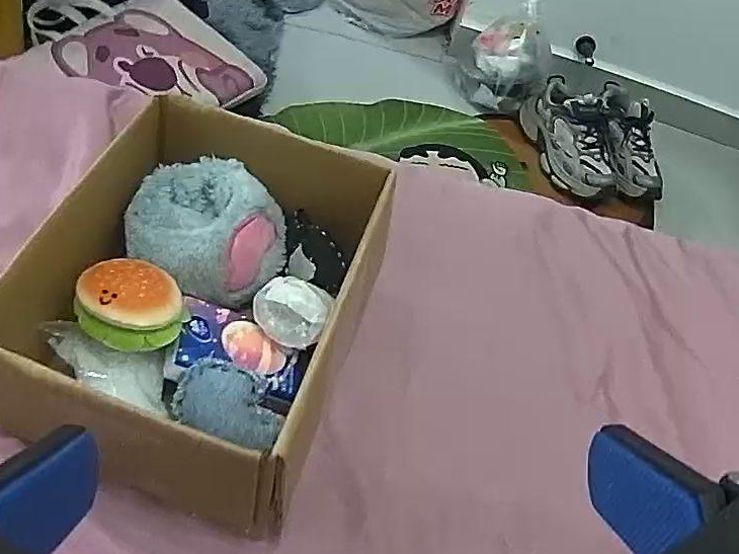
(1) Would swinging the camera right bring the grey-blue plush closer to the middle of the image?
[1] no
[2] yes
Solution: 1
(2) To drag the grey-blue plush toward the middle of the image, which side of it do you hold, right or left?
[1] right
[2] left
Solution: 1
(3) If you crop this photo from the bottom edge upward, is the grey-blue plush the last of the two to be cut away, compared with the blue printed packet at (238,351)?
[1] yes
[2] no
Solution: 1
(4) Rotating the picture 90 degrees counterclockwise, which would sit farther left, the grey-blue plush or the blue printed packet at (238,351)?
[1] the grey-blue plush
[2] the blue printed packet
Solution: 1
